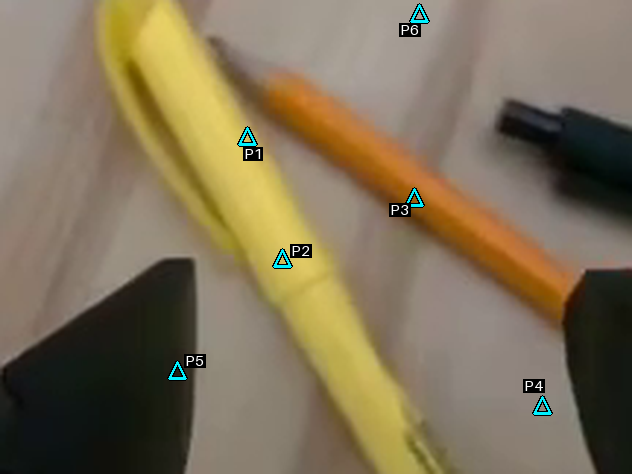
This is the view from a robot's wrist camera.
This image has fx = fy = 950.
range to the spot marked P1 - 148mm
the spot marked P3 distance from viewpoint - 152mm
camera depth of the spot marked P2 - 145mm
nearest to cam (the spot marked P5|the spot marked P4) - the spot marked P5
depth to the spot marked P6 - 164mm
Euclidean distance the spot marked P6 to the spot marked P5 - 92mm
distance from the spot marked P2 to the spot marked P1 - 20mm
